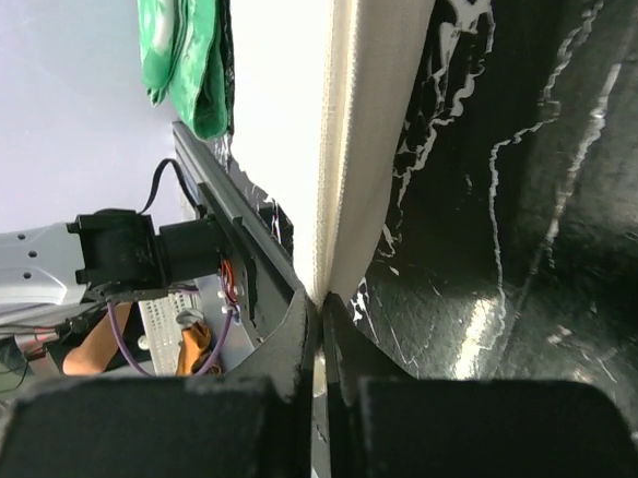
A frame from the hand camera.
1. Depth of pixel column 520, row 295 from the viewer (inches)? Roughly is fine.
5 inches
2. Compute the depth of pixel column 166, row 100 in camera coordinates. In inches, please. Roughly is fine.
26 inches
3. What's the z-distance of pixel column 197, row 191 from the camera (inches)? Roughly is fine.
22 inches
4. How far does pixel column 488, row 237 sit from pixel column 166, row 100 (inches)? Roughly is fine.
25 inches
